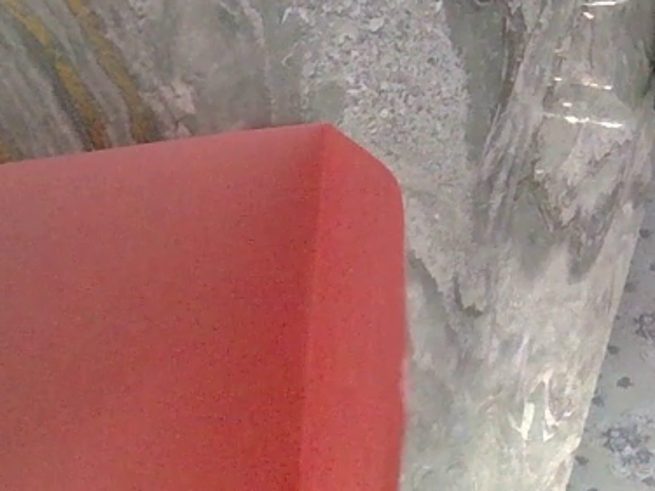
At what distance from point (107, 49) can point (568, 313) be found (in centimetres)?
34.9

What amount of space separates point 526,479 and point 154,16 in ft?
1.281

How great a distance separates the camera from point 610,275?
48.6cm

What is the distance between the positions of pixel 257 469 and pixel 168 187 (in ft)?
0.212

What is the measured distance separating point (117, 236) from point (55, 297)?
0.012 metres

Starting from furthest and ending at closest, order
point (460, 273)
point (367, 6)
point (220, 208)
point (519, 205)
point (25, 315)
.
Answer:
point (519, 205) > point (460, 273) > point (367, 6) > point (220, 208) > point (25, 315)

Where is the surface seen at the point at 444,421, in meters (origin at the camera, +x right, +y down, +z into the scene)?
(0.044, 0.066, 0.253)

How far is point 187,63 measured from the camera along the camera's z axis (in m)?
0.108

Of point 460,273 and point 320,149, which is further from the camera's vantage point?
point 460,273

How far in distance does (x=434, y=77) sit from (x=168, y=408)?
10.9 cm

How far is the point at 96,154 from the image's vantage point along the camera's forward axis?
9.6 centimetres

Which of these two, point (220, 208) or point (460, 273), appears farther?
point (460, 273)

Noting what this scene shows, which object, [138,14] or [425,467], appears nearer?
[138,14]

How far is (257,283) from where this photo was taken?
0.128 meters

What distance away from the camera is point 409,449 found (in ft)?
0.749

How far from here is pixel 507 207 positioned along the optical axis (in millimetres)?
252

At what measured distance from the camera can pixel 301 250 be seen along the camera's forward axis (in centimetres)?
13.6

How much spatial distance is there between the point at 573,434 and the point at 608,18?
13.49 inches

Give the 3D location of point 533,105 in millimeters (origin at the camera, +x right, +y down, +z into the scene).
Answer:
(75, -51, 249)

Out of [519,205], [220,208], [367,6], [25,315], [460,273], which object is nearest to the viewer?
[25,315]

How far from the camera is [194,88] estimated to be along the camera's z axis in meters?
0.110

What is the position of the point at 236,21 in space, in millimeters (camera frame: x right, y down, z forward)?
(-15, -36, 114)

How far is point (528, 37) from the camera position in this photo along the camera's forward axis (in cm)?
22.8
